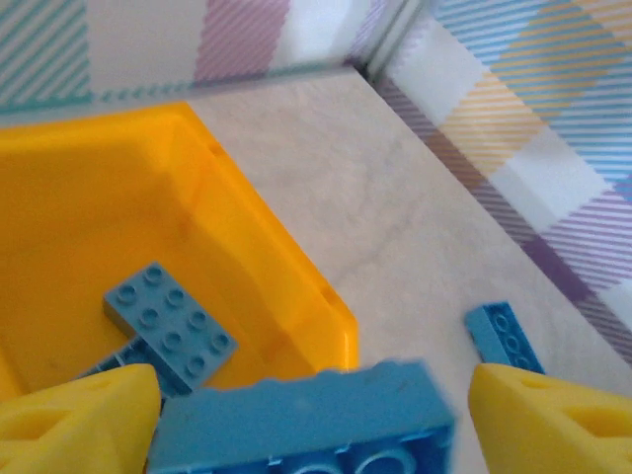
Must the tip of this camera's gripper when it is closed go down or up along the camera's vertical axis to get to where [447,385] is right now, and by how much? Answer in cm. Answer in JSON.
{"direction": "down", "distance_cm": 6.6}

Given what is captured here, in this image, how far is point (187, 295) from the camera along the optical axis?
19.8 centimetres

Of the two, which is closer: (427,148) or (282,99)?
(282,99)

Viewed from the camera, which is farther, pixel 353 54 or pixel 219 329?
pixel 353 54

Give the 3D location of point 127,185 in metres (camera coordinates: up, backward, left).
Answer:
(0.028, -0.202, 0.096)

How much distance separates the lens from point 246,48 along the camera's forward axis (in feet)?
1.157

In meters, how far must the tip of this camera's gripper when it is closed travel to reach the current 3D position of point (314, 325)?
0.081

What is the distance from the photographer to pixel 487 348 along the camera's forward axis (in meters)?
0.284

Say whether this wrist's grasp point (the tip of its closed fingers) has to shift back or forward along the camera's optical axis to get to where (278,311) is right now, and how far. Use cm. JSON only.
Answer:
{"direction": "forward", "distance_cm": 9.5}

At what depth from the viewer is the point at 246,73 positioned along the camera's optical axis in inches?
14.90

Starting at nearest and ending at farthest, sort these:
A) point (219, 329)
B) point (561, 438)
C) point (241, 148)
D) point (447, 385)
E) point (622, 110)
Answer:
1. point (561, 438)
2. point (219, 329)
3. point (447, 385)
4. point (241, 148)
5. point (622, 110)

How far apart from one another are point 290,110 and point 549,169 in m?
0.287

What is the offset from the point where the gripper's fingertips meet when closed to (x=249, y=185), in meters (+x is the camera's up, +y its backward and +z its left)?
(0.060, -0.091, 0.030)

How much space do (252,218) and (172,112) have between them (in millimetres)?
67

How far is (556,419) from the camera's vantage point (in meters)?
0.064

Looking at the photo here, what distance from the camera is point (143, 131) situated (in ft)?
0.596

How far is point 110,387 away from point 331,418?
0.148 ft

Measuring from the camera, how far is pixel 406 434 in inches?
3.04

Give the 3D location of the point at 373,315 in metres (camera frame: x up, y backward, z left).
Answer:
(-0.054, -0.271, -0.044)

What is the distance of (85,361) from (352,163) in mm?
258

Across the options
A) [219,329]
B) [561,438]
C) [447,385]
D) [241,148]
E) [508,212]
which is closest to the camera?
[561,438]

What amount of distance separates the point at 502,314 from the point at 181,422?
0.918 feet

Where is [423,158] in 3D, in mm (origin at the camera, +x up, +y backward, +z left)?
(84, -409, -119)

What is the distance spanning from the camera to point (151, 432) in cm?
8.9

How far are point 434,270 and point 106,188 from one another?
0.816 ft

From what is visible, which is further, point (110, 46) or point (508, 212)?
point (508, 212)

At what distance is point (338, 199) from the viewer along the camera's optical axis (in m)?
0.320
